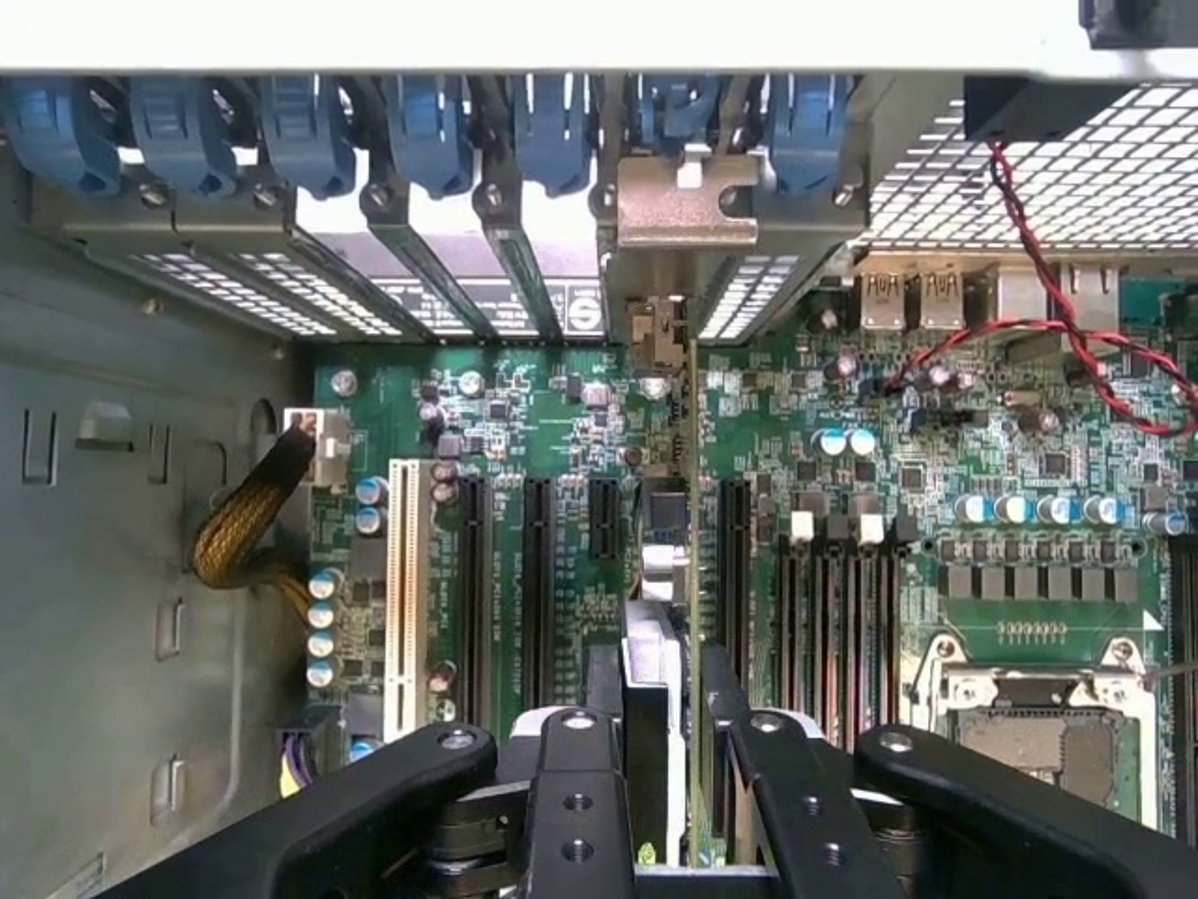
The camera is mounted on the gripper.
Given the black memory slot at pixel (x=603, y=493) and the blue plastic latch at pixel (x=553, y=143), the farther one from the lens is the black memory slot.
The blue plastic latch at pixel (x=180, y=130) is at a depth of 0.115 meters.
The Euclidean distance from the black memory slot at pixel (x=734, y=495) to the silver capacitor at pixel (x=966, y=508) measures 0.071 meters.
